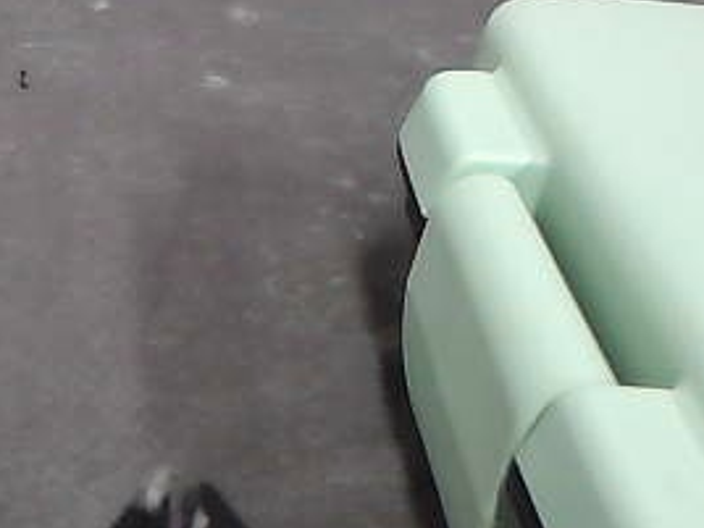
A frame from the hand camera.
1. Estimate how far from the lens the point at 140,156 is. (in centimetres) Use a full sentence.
The point at 140,156 appears at a camera distance of 40.6 cm.
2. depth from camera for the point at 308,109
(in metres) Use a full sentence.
The estimated depth of the point at 308,109 from the camera is 0.457 m.
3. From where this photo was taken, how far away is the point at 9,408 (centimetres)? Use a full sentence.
The point at 9,408 has a depth from the camera of 29.0 cm.
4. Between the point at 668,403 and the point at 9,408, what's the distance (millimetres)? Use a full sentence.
The segment joining the point at 668,403 and the point at 9,408 has a length of 158 mm.
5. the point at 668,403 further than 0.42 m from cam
No
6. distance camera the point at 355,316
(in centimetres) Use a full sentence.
From the viewpoint of this photo, the point at 355,316 is 35.0 cm away.
